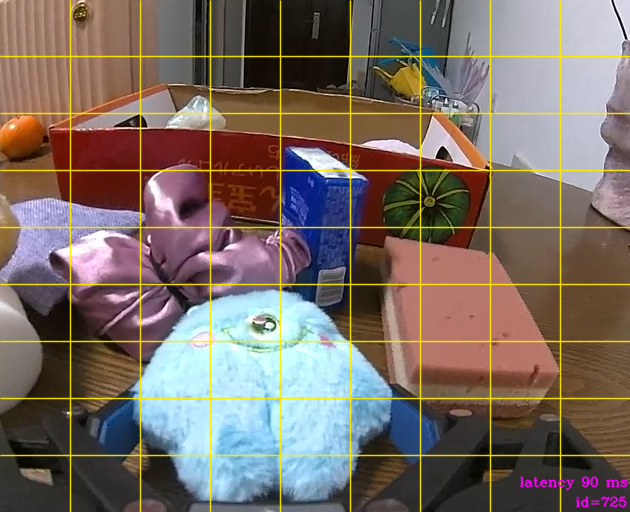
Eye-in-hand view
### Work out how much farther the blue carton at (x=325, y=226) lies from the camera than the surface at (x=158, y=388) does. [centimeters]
Approximately 8.0 cm.

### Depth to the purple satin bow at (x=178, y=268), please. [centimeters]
Approximately 16.9 cm.

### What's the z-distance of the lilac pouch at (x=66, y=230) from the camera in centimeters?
Approximately 20.1 cm.

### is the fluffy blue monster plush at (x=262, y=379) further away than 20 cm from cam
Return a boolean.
False

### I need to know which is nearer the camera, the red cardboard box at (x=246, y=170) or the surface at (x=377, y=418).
The surface at (x=377, y=418).

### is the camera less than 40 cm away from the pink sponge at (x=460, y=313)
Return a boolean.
True

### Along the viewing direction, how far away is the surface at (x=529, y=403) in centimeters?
Approximately 16.1 cm.

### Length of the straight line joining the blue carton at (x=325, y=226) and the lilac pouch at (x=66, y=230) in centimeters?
Approximately 14.3 cm.

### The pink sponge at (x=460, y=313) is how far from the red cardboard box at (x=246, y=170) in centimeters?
Approximately 16.5 cm.

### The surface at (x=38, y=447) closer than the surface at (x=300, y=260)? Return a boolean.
True

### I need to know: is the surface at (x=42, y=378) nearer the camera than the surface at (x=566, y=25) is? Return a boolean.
True

